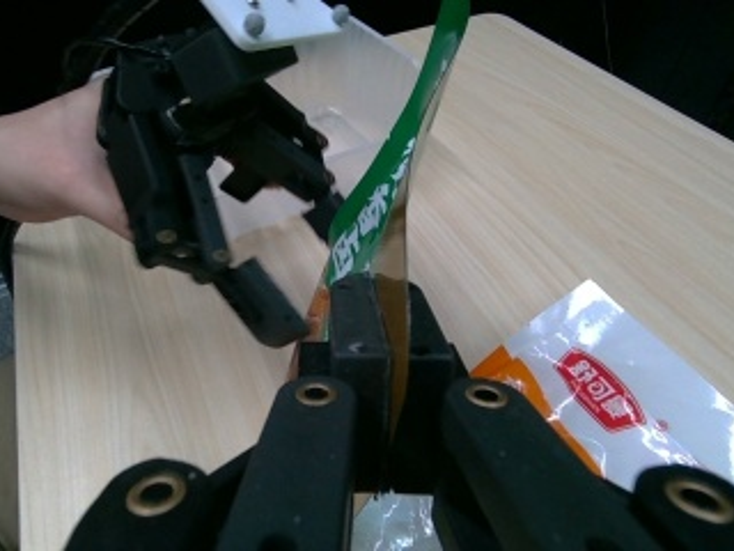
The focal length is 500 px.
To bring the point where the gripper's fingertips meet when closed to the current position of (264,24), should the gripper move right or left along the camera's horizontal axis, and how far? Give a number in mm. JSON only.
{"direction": "left", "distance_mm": 35}

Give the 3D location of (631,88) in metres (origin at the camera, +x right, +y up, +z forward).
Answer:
(0.270, 0.192, 0.535)

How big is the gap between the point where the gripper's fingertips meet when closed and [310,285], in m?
0.24

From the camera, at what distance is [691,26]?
1228mm

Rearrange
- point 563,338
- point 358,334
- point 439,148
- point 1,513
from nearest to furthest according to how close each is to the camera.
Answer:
1. point 358,334
2. point 563,338
3. point 1,513
4. point 439,148

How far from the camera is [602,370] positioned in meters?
0.26

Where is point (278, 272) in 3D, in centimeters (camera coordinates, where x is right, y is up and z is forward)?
(-6.5, 0.3, 35.9)

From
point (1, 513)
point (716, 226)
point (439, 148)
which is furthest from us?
point (439, 148)

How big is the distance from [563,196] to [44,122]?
0.37m

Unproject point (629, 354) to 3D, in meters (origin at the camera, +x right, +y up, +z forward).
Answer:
(0.127, -0.039, 0.255)

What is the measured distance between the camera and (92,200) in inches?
9.03

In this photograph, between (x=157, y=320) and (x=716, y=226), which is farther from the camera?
(x=716, y=226)

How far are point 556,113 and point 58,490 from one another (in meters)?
0.51

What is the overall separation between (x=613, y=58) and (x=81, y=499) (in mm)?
1541

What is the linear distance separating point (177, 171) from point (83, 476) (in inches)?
7.18

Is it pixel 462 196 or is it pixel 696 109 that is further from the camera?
pixel 696 109

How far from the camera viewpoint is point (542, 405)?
24.9 centimetres

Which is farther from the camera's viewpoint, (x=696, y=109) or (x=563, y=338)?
(x=696, y=109)

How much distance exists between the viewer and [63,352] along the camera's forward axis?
30.9 cm

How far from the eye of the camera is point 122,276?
353 mm

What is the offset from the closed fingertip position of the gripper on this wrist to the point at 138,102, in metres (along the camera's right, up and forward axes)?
(-0.087, 0.074, 0.074)

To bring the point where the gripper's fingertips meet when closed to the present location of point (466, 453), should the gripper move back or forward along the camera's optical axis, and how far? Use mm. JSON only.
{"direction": "back", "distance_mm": 49}

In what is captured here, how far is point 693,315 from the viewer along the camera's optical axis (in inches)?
13.42

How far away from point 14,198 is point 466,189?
12.74 inches

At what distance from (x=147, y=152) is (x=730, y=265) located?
0.39 meters

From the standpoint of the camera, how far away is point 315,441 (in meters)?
0.06

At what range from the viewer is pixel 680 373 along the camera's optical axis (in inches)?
9.46
